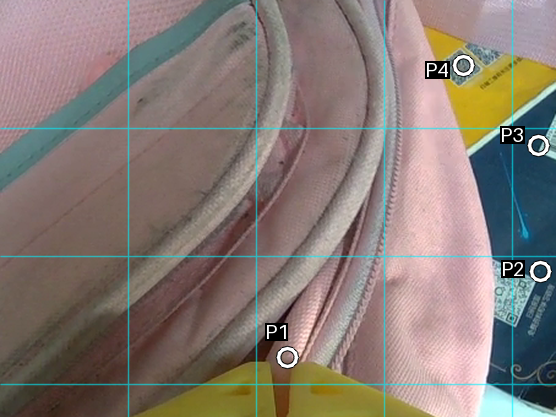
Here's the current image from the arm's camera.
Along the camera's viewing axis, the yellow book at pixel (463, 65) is 0.205 meters out.
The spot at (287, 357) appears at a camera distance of 0.093 meters.
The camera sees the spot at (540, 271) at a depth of 0.192 meters.
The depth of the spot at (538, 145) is 0.205 meters.
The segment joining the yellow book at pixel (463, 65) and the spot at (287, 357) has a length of 0.161 meters.
